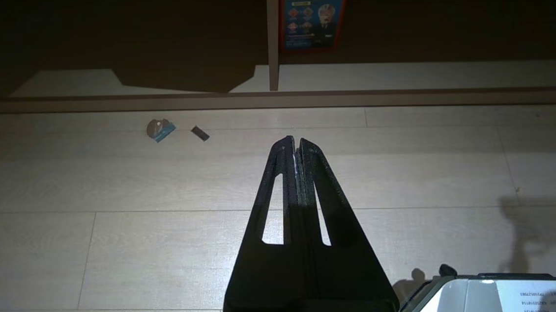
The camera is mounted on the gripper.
Does the spot at pixel [464, 110] appear closer to the camera than the spot at pixel [213, 260] in this picture? True or false?
false
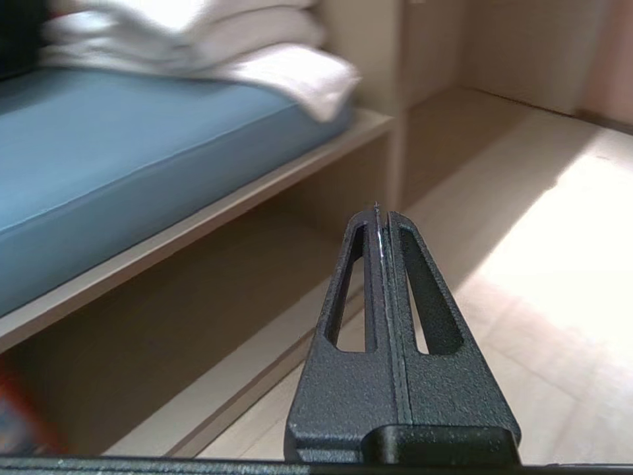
Does the spot at pixel [338, 136] appear closer to the camera than the spot at pixel [55, 162] in this picture? True or false?
false
